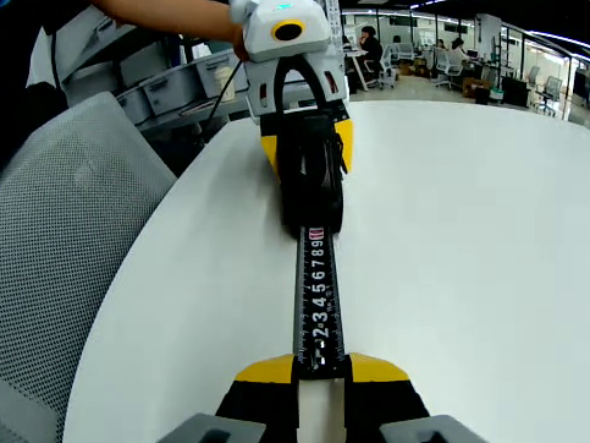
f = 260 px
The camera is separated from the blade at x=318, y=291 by 14.9 centimetres.
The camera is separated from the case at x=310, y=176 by 17.9 centimetres.
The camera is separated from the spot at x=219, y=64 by 107.9 centimetres.
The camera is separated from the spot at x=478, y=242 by 16.3 centimetres.
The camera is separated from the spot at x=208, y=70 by 110.6 centimetres.
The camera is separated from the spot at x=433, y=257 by 16.3 centimetres.
